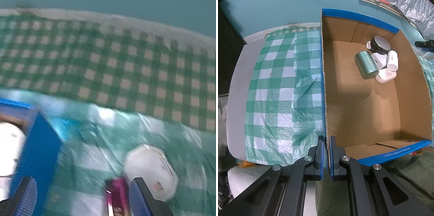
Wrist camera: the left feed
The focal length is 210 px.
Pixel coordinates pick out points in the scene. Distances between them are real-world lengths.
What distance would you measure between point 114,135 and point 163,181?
0.274 ft

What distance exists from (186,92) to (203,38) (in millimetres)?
236

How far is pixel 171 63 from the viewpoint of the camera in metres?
0.714

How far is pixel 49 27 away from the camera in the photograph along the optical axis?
78.1cm

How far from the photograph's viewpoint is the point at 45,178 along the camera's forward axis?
0.675 ft

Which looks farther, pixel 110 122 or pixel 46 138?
pixel 110 122

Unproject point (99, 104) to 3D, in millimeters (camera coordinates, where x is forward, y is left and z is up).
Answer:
(650, 25, 13)

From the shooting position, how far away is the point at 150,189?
213 mm

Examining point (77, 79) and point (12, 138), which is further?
point (77, 79)

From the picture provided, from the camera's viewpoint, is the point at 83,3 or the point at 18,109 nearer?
the point at 18,109

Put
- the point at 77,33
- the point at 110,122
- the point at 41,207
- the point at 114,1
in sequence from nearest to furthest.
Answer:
the point at 41,207
the point at 110,122
the point at 114,1
the point at 77,33

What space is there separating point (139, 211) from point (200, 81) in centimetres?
69.1

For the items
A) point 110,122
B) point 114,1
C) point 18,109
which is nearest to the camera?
point 18,109

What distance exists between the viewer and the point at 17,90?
0.284 meters

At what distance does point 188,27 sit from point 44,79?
552mm

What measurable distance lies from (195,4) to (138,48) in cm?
26.7

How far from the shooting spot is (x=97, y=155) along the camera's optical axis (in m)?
0.248

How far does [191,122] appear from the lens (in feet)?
2.078

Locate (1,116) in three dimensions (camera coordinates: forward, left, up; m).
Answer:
(0.187, 0.104, -0.006)

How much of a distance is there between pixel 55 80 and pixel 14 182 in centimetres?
58.0

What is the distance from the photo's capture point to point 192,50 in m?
0.728

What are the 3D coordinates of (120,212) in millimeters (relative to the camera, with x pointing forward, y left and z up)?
(211, -16, -115)

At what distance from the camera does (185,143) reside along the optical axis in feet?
0.830
